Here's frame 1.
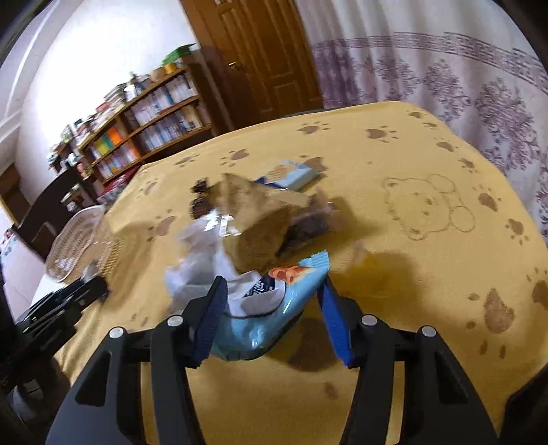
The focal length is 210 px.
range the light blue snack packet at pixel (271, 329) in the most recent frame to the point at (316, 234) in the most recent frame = 10.5 centimeters
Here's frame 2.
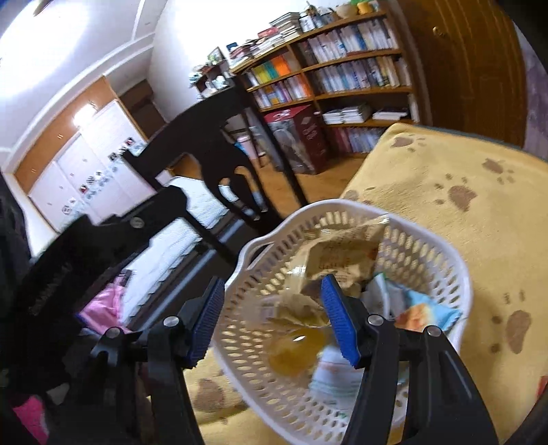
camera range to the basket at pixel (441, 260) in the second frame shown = 11.0 centimeters
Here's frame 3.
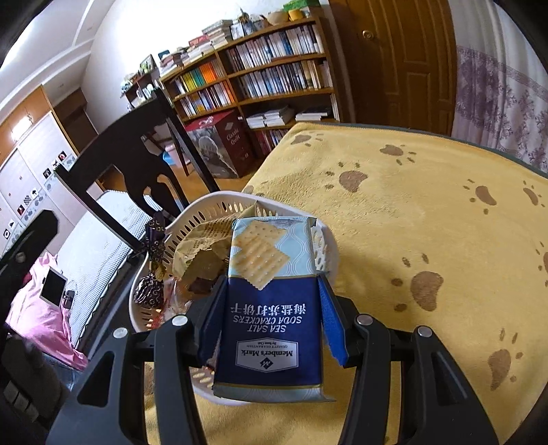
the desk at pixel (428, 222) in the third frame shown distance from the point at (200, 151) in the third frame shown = 181.2 centimeters
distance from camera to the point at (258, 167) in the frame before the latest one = 236.2 centimeters
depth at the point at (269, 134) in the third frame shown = 164.8 centimeters
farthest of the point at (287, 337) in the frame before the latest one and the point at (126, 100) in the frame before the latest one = the point at (126, 100) in the frame before the latest one
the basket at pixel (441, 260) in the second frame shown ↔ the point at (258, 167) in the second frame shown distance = 237.0 centimeters
